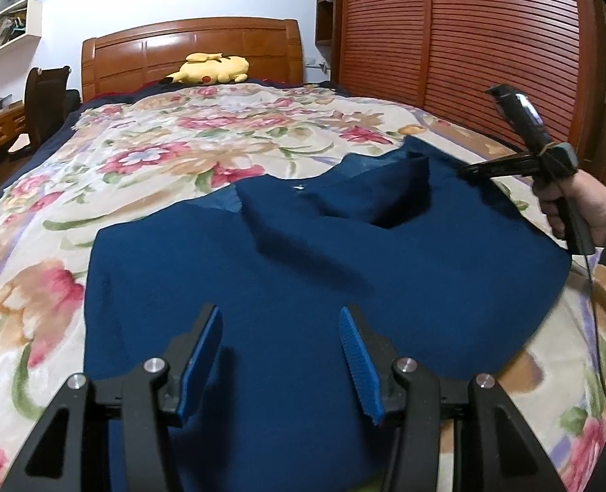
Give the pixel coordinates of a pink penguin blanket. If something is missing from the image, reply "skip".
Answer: skip
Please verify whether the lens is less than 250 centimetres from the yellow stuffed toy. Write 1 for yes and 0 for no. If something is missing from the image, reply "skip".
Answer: 1
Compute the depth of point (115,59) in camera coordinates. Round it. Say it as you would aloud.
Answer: One hundred twelve centimetres.
